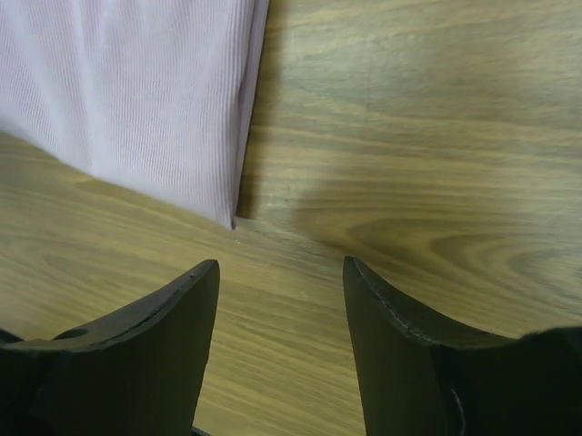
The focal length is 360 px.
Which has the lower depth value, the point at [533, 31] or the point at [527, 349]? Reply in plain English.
Between the point at [533, 31] and the point at [527, 349], the one more in the foreground is the point at [527, 349].
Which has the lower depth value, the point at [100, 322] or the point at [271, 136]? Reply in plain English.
Between the point at [100, 322] and the point at [271, 136], the one more in the foreground is the point at [100, 322].
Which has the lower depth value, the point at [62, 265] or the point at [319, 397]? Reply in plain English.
Between the point at [62, 265] and the point at [319, 397], the one more in the foreground is the point at [319, 397].
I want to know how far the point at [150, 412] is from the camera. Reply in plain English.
By my estimate, the point at [150, 412] is 7.9 cm from the camera.
